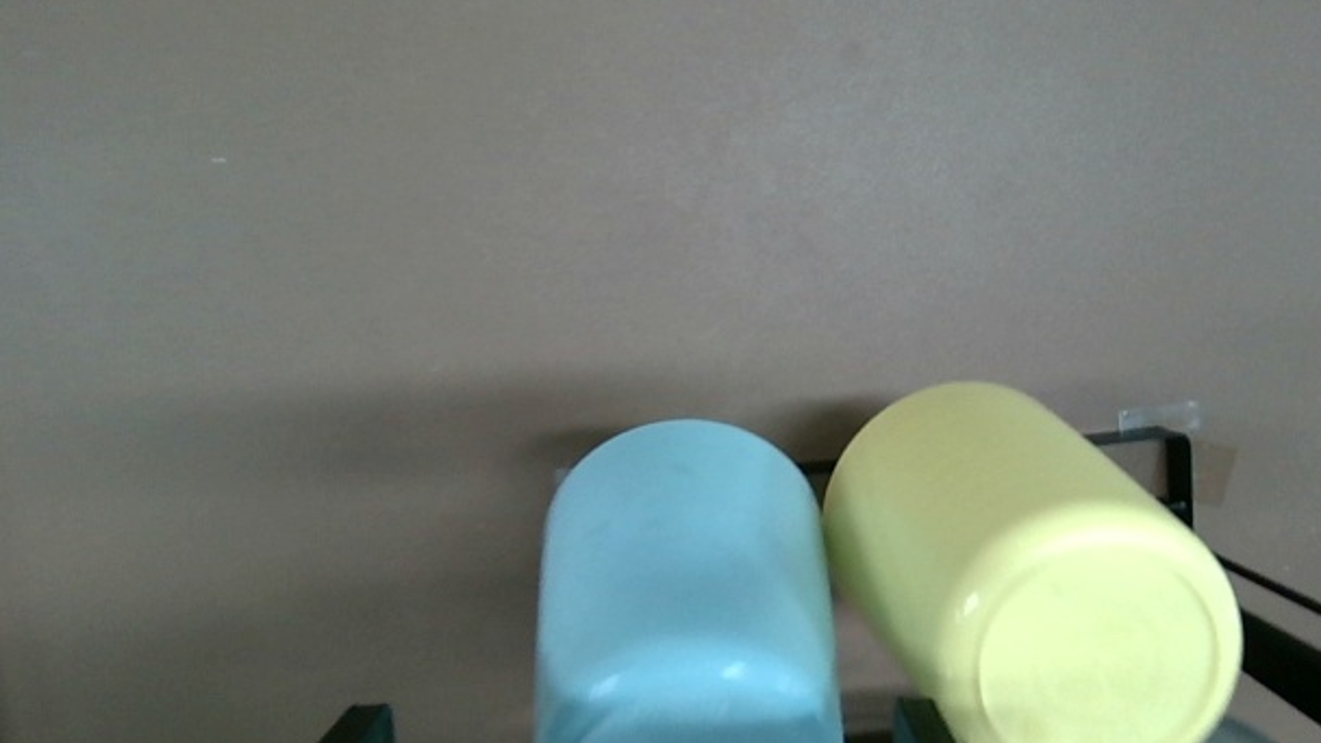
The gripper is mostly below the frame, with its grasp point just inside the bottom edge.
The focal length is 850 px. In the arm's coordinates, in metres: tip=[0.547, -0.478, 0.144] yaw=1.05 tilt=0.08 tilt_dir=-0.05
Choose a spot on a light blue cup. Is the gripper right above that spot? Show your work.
Light blue cup: at (689, 681)
Spot straight below the gripper: (649, 716)
Error right in the image ~ 0.008 m
Error up in the image ~ 0.010 m
Image right, in the arm's axes = (cos(yaw), sin(yaw)) = (cos(1.05), sin(1.05)) = (0.498, 0.867)
Image up, in the arm's axes = (-sin(yaw), cos(yaw)) = (-0.867, 0.498)
Move = error right * image right + error up * image up = 0.008 * (0.498, 0.867) + 0.010 * (-0.867, 0.498) = (-0.005, 0.012) m
Goal = tip + move = (0.547, -0.478) + (-0.005, 0.012) = (0.542, -0.466) m
Distance to move = sqrt((-0.005)**2 + 0.012**2) = 0.013 m
Lined up (within 0.02 m)? 0.013 < 0.02, so yes
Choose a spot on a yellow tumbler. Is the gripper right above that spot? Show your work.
Yellow tumbler: at (1041, 594)
Spot straight below the gripper: (649, 716)
Error right in the image ~ 0.074 m
Error up in the image ~ 0.026 m
Image right, in the arm's axes = (cos(yaw), sin(yaw)) = (cos(1.05), sin(1.05)) = (0.498, 0.867)
Image up, in the arm's axes = (-sin(yaw), cos(yaw)) = (-0.867, 0.498)
Move = error right * image right + error up * image up = 0.074 * (0.498, 0.867) + 0.026 * (-0.867, 0.498) = (0.014, 0.077) m
Goal = tip + move = (0.547, -0.478) + (0.014, 0.077) = (0.561, -0.401) m
Distance to move = sqrt(0.014**2 + 0.077**2) = 0.078 m
Lined up (within 0.02 m)? 0.078 >= 0.02, so no
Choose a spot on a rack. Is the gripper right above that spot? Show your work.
Rack: at (1165, 446)
Spot straight below the gripper: (649, 716)
Error right in the image ~ 0.191 m
Error up in the image ~ 0.016 m
Image right, in the arm's axes = (cos(yaw), sin(yaw)) = (cos(1.05), sin(1.05)) = (0.498, 0.867)
Image up, in the arm's axes = (-sin(yaw), cos(yaw)) = (-0.867, 0.498)
Move = error right * image right + error up * image up = 0.191 * (0.498, 0.867) + 0.016 * (-0.867, 0.498) = (0.081, 0.174) m
Goal = tip + move = (0.547, -0.478) + (0.081, 0.174) = (0.628, -0.304) m
Distance to move = sqrt(0.081**2 + 0.174**2) = 0.192 m
Lined up (within 0.02 m)? 0.192 >= 0.02, so no
